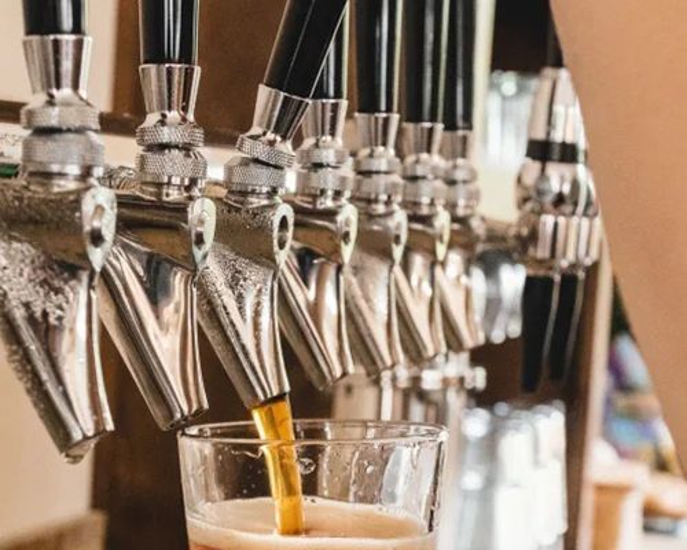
| which nearer the point at (415, 79) or the glass rim near (403, 437) | the glass rim near (403, 437) |
| depth to the point at (171, 217) | 59.7 cm |
| relative depth the point at (415, 223) wrt the point at (133, 283) | 20.1 cm |
| the point at (415, 223)–the glass rim near (403, 437) distance | 11.4 cm |
| true distance the point at (415, 79) to the point at (171, 217) | 23.4 cm |
